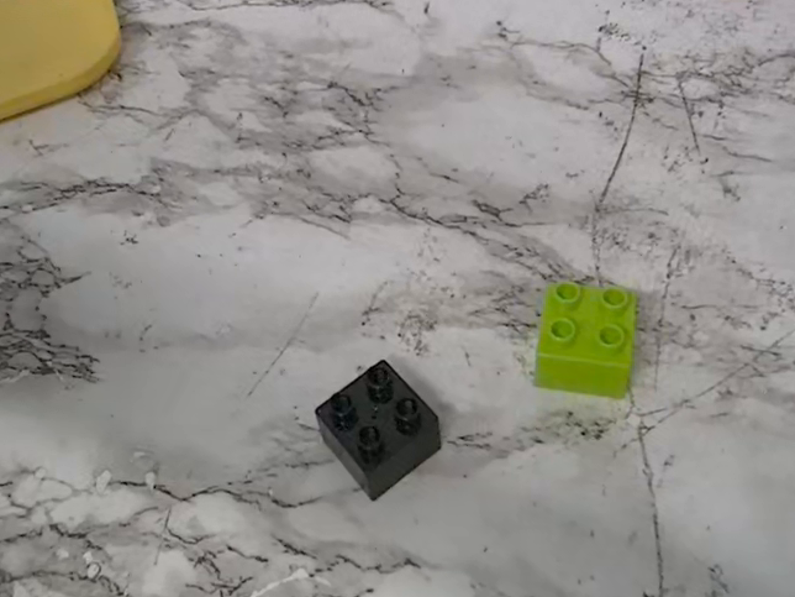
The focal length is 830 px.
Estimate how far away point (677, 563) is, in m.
0.264
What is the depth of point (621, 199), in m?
0.354
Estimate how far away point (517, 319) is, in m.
0.328
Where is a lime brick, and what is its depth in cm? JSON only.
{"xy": [588, 317], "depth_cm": 29.8}
